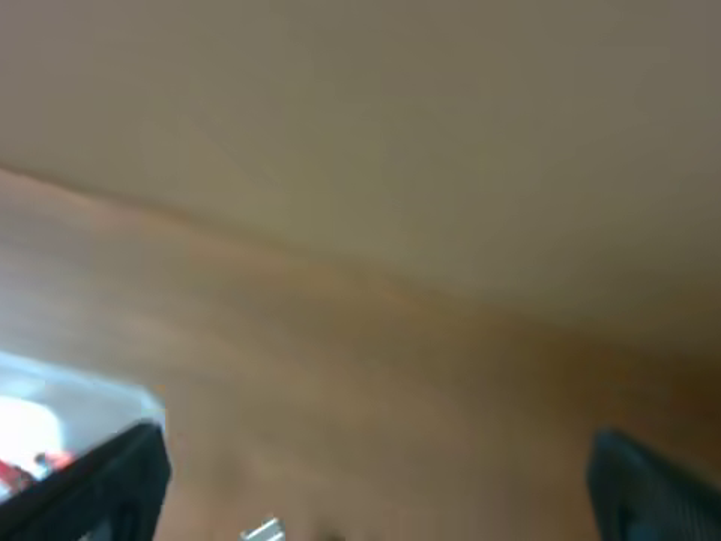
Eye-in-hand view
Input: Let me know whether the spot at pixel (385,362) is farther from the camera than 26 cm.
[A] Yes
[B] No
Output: [A] Yes
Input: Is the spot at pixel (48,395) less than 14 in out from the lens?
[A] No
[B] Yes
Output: [A] No
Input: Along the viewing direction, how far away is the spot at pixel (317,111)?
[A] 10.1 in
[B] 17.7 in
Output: [B] 17.7 in
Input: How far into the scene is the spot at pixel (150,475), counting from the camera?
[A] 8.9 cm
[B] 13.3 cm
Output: [A] 8.9 cm
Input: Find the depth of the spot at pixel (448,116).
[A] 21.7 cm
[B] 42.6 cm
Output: [B] 42.6 cm
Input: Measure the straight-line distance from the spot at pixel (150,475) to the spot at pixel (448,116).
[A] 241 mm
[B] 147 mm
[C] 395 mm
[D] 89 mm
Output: [C] 395 mm
